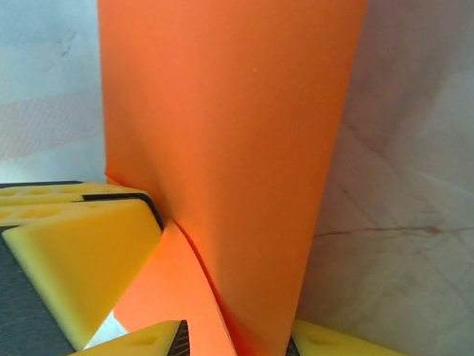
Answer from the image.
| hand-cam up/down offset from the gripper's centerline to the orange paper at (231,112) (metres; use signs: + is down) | -0.053 |
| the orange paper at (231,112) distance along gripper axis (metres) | 0.016 |
